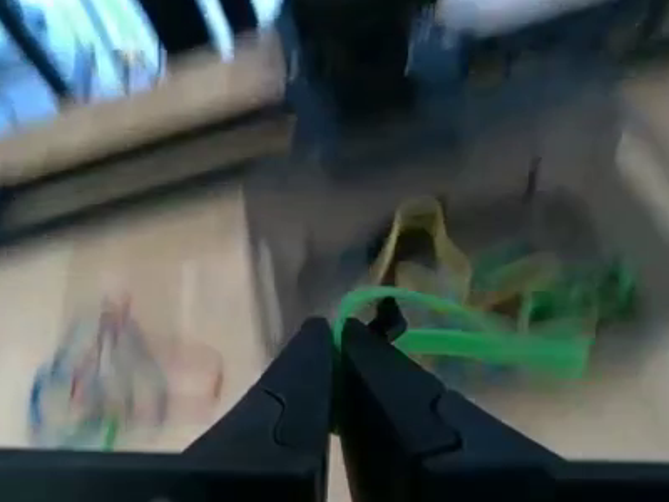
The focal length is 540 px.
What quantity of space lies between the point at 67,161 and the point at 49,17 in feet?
7.511

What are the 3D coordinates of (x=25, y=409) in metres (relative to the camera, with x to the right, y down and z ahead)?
(-0.199, 0.102, 0.326)

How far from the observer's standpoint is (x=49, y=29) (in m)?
2.217

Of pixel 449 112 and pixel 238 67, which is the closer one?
pixel 449 112

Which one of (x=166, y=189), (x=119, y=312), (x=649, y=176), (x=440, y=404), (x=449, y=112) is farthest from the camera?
(x=166, y=189)

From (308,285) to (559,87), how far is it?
0.571 ft

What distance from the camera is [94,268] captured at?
14.98 inches

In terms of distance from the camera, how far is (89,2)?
2214mm

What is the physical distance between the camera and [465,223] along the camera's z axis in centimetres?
34.3

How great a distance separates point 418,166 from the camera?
1.063 feet

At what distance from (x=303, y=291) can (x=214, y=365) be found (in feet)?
0.229

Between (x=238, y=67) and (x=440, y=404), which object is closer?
(x=440, y=404)

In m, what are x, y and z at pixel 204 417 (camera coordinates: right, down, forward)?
(-0.075, 0.096, 0.304)

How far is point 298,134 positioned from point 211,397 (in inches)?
7.51

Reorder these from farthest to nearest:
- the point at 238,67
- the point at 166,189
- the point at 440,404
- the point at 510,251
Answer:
the point at 238,67 → the point at 166,189 → the point at 510,251 → the point at 440,404

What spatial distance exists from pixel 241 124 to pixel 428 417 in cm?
38.1

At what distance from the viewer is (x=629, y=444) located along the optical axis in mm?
263

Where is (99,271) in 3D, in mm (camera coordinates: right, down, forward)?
(-172, 15, 377)

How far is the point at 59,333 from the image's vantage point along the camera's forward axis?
354 millimetres

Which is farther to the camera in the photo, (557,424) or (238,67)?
(238,67)

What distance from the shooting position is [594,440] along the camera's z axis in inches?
10.49

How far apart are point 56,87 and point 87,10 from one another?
0.497 meters

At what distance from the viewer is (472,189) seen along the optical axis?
344 millimetres
